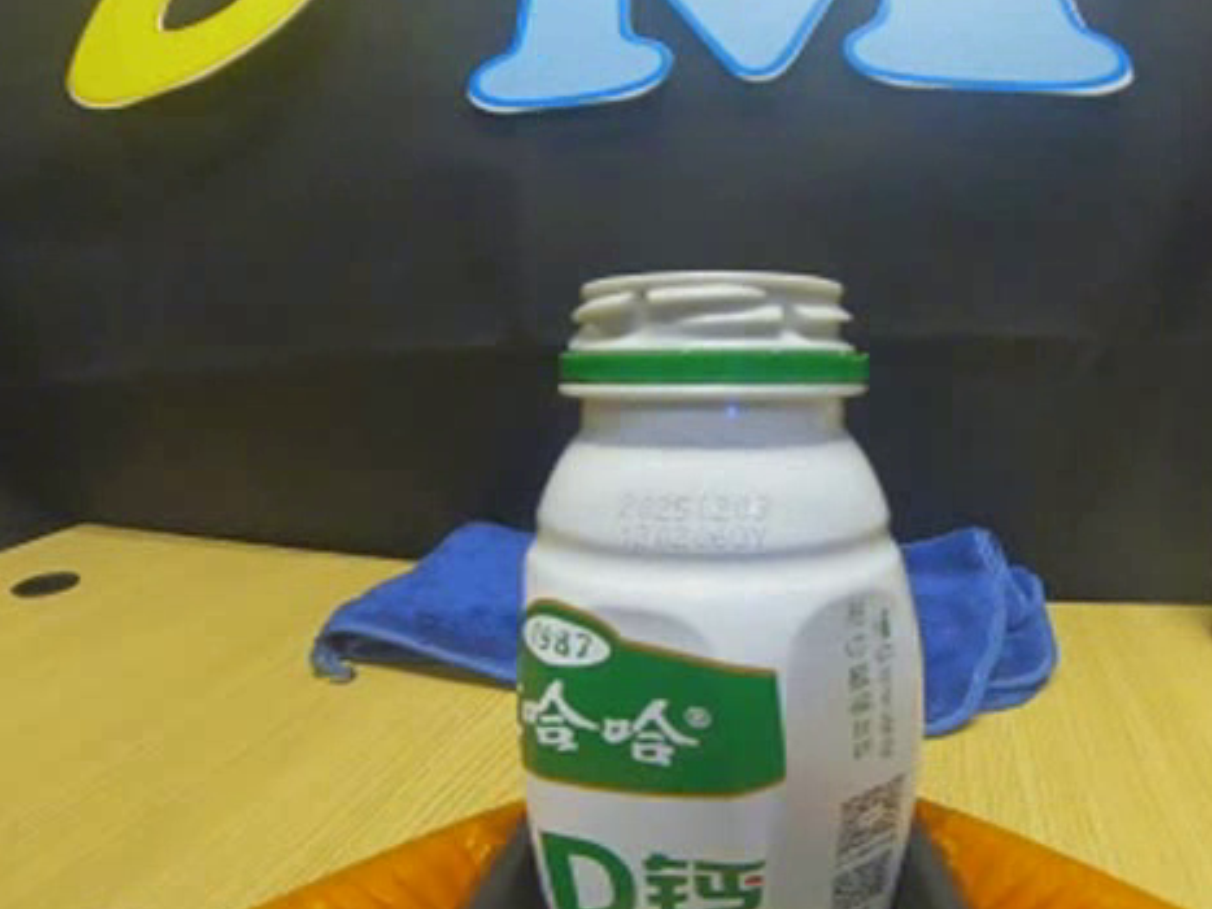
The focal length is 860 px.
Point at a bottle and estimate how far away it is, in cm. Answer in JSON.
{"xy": [717, 673], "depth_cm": 10.1}
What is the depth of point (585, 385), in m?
0.106
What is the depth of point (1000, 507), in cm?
48.1
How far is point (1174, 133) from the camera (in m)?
0.365
